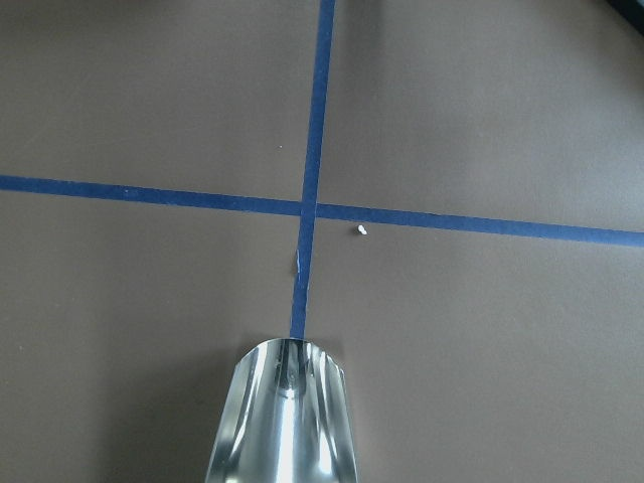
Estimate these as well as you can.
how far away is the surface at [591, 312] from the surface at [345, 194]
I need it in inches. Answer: 7.6 in
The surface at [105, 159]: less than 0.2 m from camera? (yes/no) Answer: no
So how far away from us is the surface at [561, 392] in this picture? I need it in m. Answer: 0.330 m
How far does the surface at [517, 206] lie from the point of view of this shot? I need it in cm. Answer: 32.5 cm
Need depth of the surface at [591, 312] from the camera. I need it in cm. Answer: 32.9 cm
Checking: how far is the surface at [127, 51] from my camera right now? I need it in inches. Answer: 12.3 in
